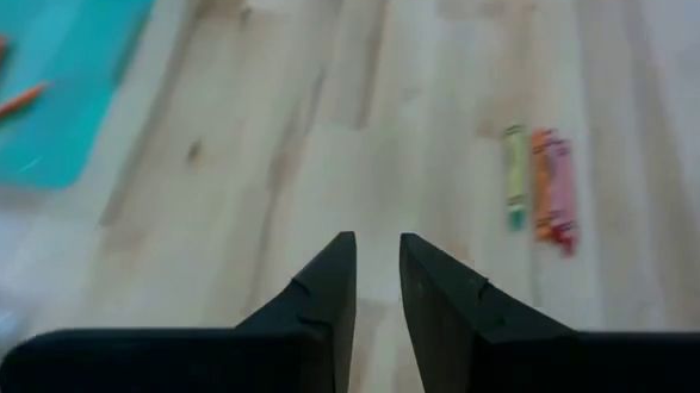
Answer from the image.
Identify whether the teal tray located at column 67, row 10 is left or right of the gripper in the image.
Left

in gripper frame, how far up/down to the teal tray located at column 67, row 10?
Up by 3 in

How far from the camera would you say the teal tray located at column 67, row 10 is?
Roughly 14 in

